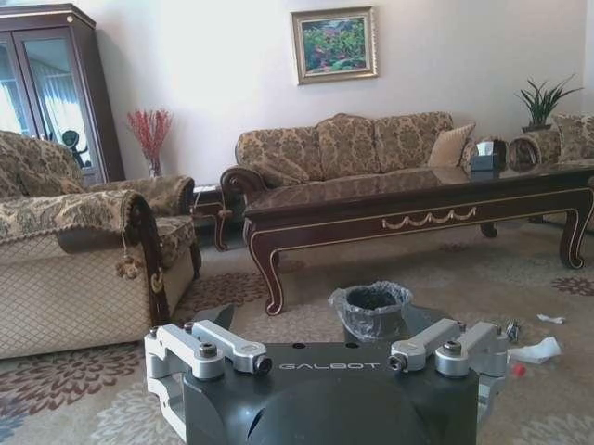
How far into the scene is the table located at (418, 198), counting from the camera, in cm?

165.5 cm

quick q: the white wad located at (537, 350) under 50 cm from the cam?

No

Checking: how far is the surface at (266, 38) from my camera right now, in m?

3.435 m

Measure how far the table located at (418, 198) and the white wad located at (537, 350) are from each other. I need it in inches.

30.1 in

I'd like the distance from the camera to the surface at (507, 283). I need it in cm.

175.2 cm

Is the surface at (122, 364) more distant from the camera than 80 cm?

Yes

